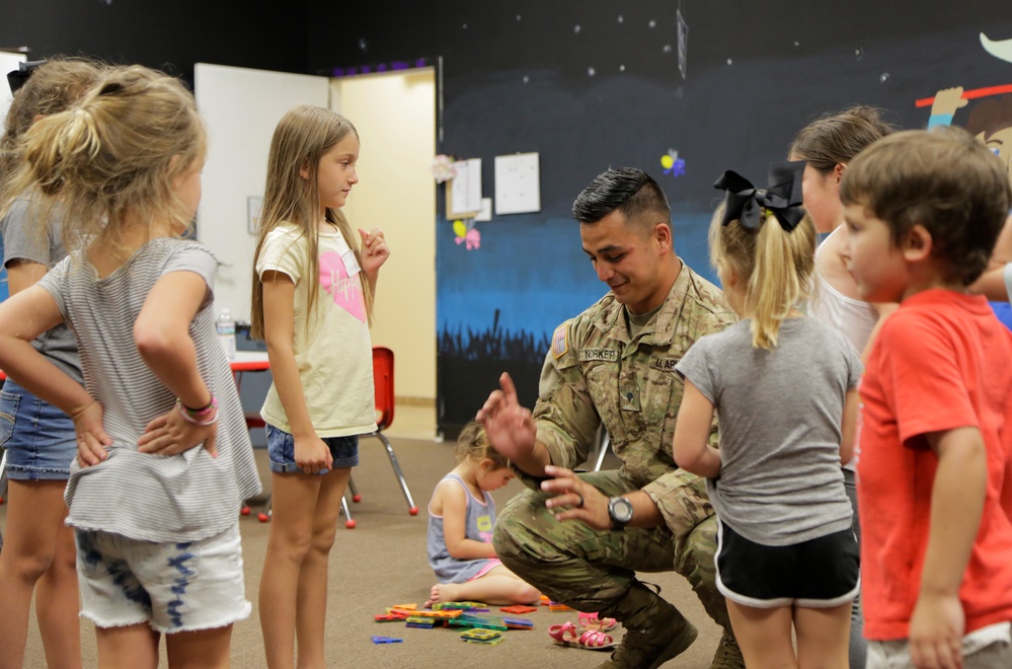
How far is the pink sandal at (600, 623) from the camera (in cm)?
303.5
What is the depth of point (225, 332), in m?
5.061
